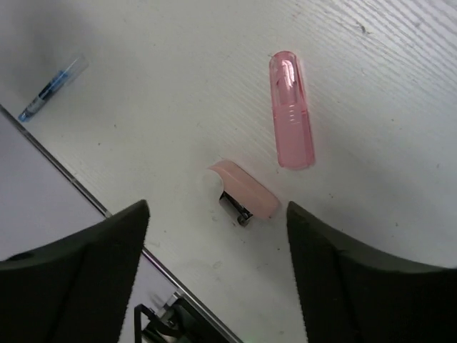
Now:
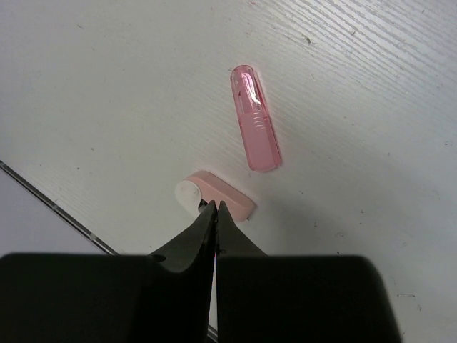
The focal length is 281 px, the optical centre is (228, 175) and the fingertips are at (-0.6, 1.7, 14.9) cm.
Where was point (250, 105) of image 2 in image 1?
[287, 97]
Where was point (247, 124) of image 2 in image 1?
[281, 117]
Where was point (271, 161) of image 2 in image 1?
[303, 160]
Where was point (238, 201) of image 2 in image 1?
[262, 197]
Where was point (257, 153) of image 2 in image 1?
[288, 149]
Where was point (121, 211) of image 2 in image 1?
[138, 193]
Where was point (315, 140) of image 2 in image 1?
[355, 141]
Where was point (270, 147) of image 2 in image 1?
[304, 144]
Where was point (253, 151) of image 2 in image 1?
[284, 147]
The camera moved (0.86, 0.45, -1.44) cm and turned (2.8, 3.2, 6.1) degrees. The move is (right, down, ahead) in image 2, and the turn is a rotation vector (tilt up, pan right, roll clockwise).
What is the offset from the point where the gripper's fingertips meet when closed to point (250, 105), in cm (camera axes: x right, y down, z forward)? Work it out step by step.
In image 1: (287, 97)
Lens distortion: small
With the camera's turn undone = (287, 97) rotated by (-2.8, -3.2, -6.1) degrees = (263, 107)
Shift in x = 263 − 250 = 13 px
Pixels from centre = 263 − 228 = 35 px
Depth = (focal length × move right − pixels from centre × move ahead) ÷ shift = (281 × 0.86 − 35 × (-1.44)) ÷ 13 = (241.66 − (-50.4)) ÷ 13 = 292.06 ÷ 13 = 22.5 cm
Right of the camera = (x − centre x) × depth ÷ focal length = (250 − 228) × 22.5 ÷ 281 = 1.8 cm
Down from the camera = (y − centre y) × depth ÷ focal length = (105 − 175) × 22.5 ÷ 281 = -5.6 cm
From the fingertips = (right, down, depth) − fingertips = (1.8, -5.6, 22.5) − (-0.6, 1.7, 14.9) = (2.4, -7.3, 7.6) cm
Between the fingers? no
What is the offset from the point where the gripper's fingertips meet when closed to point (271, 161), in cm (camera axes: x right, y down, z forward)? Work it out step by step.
In image 1: (303, 160)
Lens distortion: small
With the camera's turn undone = (303, 160) rotated by (-2.8, -3.2, -6.1) degrees = (285, 167)
Shift in x = 285 − 271 = 14 px
Pixels from centre = 285 − 228 = 57 px
Depth = (focal length × move right − pixels from centre × move ahead) ÷ shift = (281 × 0.86 − 57 × (-1.44)) ÷ 14 = (241.66 − (-82.08)) ÷ 14 = 323.74 ÷ 14 = 23.1 cm
Right of the camera = (x − centre x) × depth ÷ focal length = (271 − 228) × 23.1 ÷ 281 = 3.5 cm
Down from the camera = (y − centre y) × depth ÷ focal length = (161 − 175) × 23.1 ÷ 281 = -1.2 cm
From the fingertips = (right, down, depth) − fingertips = (3.5, -1.2, 23.1) − (-0.6, 1.7, 14.9) = (4.1, -2.9, 8.2) cm
Between the fingers? no
